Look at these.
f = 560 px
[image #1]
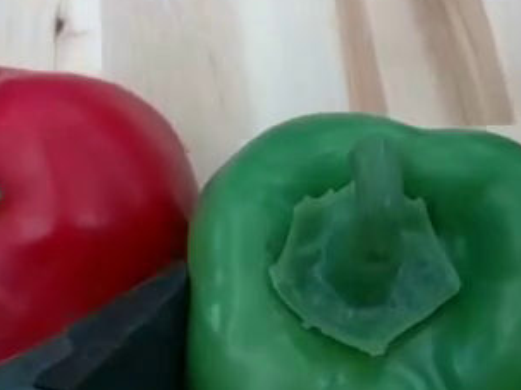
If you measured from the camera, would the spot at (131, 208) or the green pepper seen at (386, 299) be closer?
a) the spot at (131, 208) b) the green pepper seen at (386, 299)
b) the green pepper seen at (386, 299)
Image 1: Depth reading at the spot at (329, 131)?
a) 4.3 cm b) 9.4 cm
b) 9.4 cm
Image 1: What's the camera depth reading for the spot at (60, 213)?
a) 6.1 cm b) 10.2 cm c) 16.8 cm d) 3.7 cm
b) 10.2 cm
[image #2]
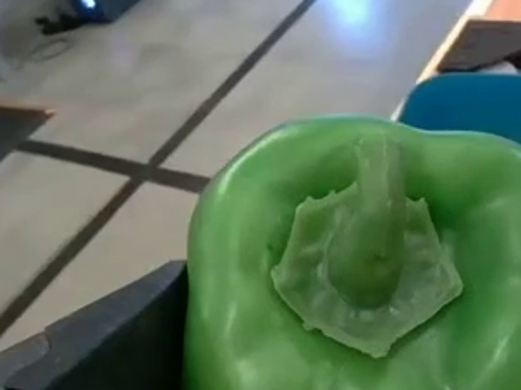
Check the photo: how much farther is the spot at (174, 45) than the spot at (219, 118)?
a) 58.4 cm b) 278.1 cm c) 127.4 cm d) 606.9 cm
a) 58.4 cm
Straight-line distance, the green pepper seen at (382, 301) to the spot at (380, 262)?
0.7 cm
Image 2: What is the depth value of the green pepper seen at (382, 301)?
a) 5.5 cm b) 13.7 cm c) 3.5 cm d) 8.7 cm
d) 8.7 cm
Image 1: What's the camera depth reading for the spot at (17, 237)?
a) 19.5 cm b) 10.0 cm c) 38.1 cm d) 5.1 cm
b) 10.0 cm
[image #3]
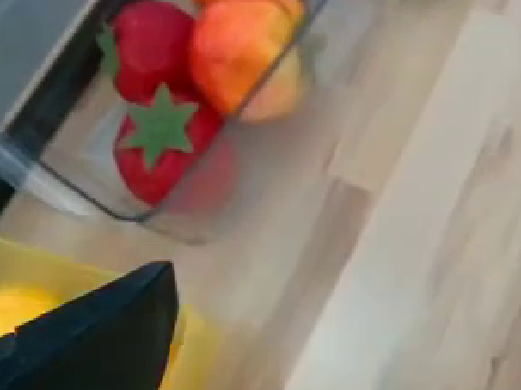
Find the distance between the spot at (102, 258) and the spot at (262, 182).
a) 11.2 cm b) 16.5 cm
a) 11.2 cm
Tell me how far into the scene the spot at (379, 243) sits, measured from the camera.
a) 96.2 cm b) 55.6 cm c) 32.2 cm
c) 32.2 cm
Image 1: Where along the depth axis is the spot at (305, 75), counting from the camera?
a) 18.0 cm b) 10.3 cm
a) 18.0 cm
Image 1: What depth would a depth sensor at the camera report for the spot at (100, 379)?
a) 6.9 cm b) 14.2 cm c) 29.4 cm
a) 6.9 cm
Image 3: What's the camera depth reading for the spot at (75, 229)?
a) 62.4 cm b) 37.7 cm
b) 37.7 cm
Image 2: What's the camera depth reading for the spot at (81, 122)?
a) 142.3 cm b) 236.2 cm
b) 236.2 cm
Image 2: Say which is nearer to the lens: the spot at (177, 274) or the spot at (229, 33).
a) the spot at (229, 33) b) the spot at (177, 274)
b) the spot at (177, 274)
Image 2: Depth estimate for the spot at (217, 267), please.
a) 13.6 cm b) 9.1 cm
b) 9.1 cm
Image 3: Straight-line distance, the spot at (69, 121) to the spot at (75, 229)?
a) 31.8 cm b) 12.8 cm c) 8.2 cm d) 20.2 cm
c) 8.2 cm
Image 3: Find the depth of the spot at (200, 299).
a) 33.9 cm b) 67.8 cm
a) 33.9 cm
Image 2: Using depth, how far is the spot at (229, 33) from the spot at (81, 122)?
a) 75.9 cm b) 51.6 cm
a) 75.9 cm
